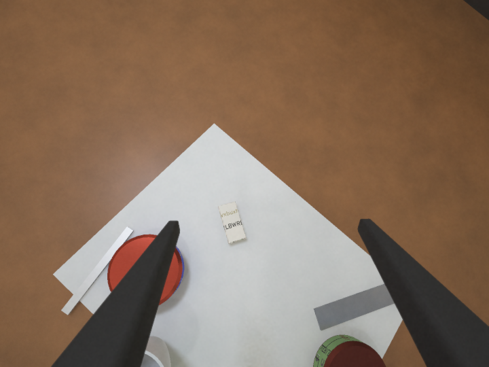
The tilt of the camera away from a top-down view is 18°.
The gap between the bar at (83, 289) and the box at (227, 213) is 12 cm.
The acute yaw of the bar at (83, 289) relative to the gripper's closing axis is 58°.
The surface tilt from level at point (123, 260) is 0°.
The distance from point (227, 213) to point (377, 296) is 24 cm.
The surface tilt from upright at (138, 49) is 90°.
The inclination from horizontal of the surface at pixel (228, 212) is 0°.
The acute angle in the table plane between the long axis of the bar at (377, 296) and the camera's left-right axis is 15°.
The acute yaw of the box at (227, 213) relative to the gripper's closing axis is 73°.
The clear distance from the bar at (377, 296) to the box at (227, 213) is 13 cm.
